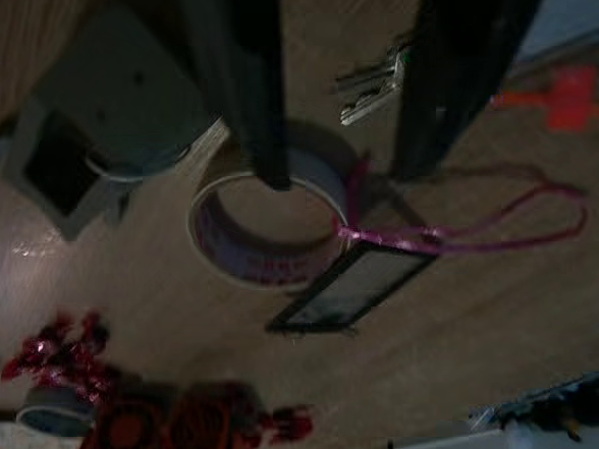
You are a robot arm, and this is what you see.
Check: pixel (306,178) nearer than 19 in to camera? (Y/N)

Y

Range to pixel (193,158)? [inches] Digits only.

8.8

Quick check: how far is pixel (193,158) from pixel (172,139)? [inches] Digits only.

2.5

